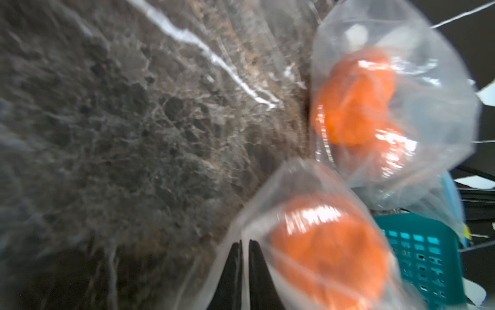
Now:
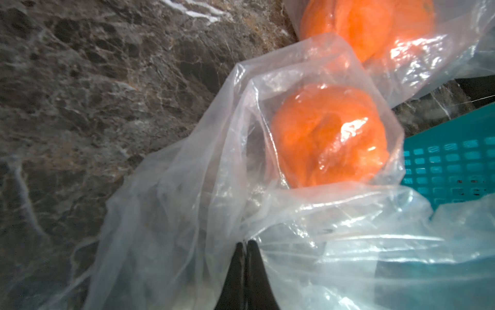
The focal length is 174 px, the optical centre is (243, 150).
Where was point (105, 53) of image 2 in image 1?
[198, 132]
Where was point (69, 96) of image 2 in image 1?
[165, 174]
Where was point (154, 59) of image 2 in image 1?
[231, 140]
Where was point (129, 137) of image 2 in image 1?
[203, 216]
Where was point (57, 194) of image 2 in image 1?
[140, 280]
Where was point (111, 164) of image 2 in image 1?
[187, 244]
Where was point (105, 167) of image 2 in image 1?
[182, 247]
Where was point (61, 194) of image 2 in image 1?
[143, 280]
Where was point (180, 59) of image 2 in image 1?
[247, 141]
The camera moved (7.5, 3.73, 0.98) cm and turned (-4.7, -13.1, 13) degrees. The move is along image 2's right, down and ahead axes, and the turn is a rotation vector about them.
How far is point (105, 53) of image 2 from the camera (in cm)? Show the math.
Same point in image 1: (198, 132)
Lens distortion: small, but non-square pixels can throw off triangulation
Depth by eye ≈ 10.1 cm
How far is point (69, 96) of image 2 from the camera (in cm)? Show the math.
Same point in image 1: (165, 174)
Lens distortion: small
Corrected for the turn = (165, 174) rotated by (4.7, 13.1, -13) degrees = (214, 170)
Disparity in x = 214 - 69 = 145 px
Pixels from centre = 214 - 243 = -29 px
Depth = (focal length × move right - pixels from centre × move ahead) / disparity = (174 × 7.5 - (-29) × 0.98) / 145 = (1305 - (-28.42)) / 145 = 1333.42 / 145 = 9.2 cm
